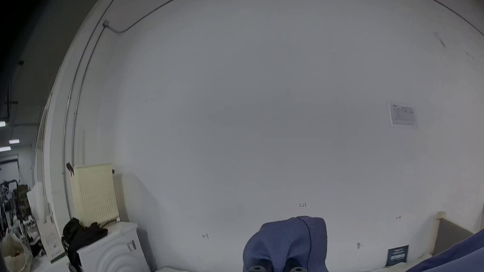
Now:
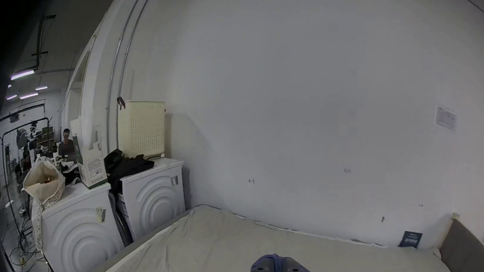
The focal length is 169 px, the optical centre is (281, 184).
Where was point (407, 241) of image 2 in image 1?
[394, 259]
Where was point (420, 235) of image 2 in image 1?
[406, 248]
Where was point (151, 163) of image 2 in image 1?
[105, 231]
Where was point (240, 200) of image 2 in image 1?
[199, 257]
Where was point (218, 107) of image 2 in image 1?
[159, 162]
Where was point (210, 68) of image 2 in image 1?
[146, 121]
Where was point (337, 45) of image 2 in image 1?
[264, 68]
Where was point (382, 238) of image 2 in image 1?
[363, 265]
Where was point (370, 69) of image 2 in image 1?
[304, 85]
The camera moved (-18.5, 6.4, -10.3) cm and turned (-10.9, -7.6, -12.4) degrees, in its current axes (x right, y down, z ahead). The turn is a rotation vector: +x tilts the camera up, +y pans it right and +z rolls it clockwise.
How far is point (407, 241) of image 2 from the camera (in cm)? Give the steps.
Same point in image 1: (394, 259)
Lens distortion: too large to triangulate
Estimated depth ≈ 100.4 cm
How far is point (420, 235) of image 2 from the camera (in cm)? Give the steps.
Same point in image 1: (406, 248)
Lens distortion: too large to triangulate
Estimated depth ≈ 96.4 cm
